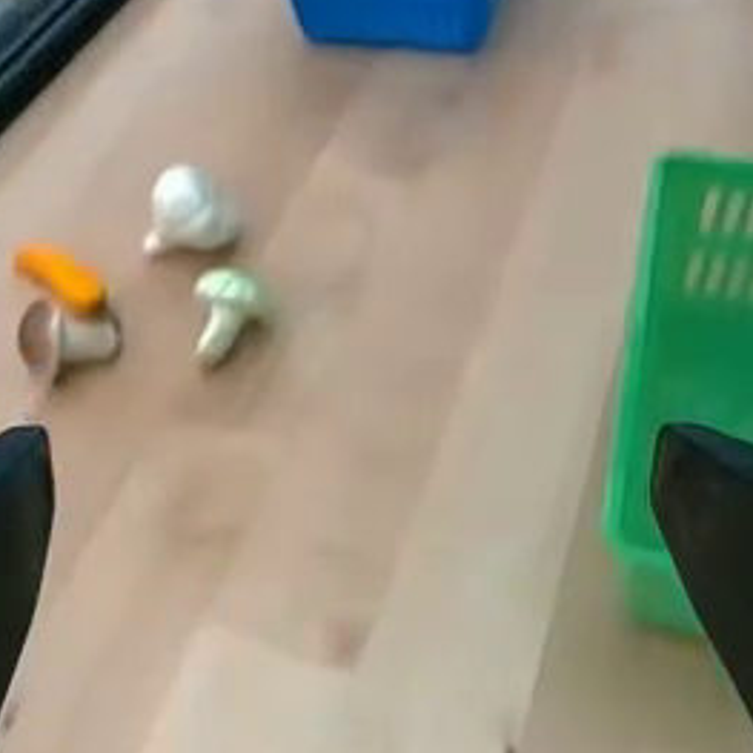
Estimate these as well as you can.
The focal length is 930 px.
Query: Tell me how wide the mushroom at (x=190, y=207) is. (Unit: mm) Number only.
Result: 32
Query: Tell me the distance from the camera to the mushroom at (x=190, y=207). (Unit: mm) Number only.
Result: 361
